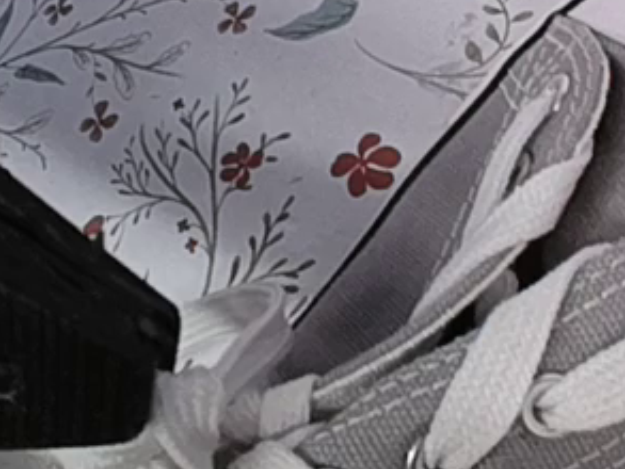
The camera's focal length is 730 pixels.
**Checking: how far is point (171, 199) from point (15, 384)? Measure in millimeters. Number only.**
125

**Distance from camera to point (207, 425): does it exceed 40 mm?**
Yes.

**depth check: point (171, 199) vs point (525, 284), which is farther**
point (171, 199)

